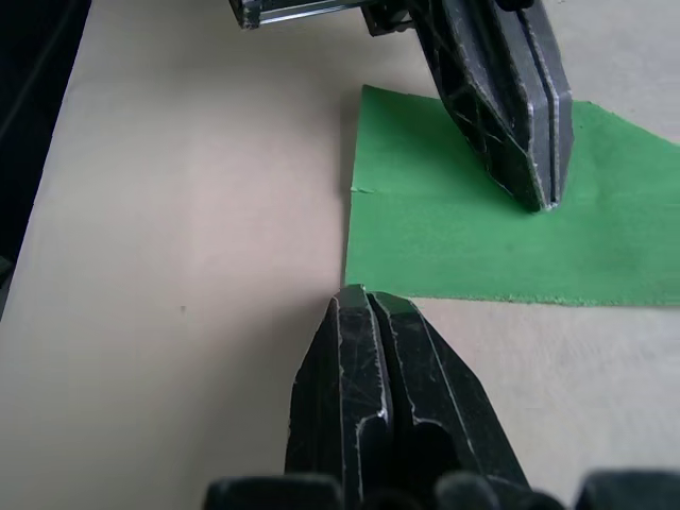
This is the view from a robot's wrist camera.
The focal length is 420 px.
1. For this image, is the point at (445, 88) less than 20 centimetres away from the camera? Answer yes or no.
yes
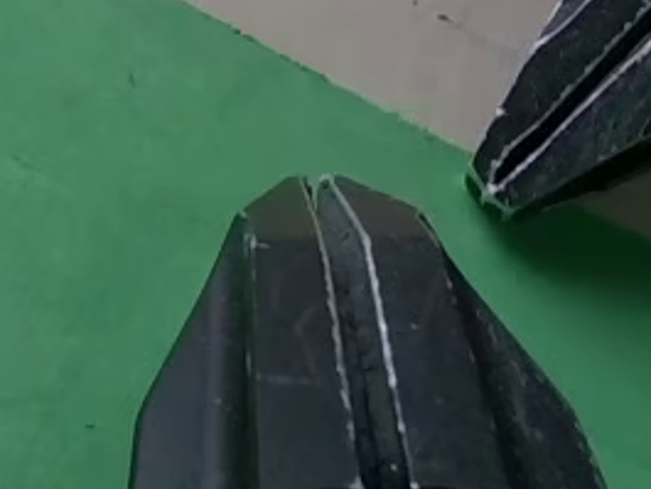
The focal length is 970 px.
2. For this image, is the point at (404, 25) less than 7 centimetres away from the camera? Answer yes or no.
no
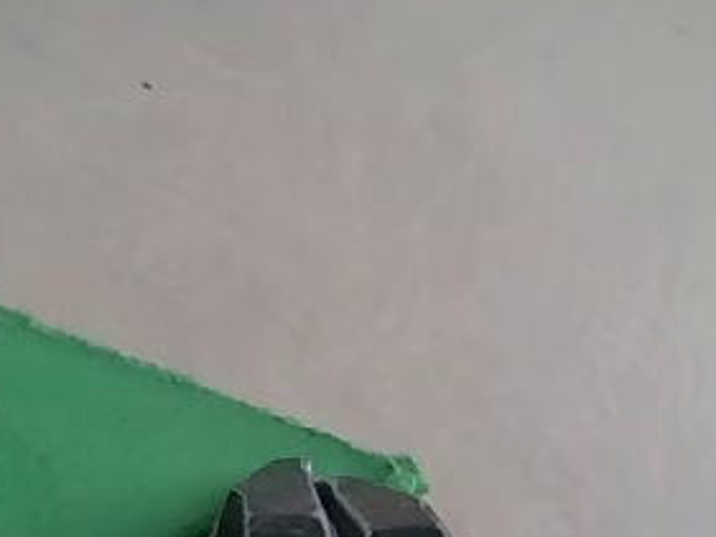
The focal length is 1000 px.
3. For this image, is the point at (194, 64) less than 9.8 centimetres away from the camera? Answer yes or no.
no
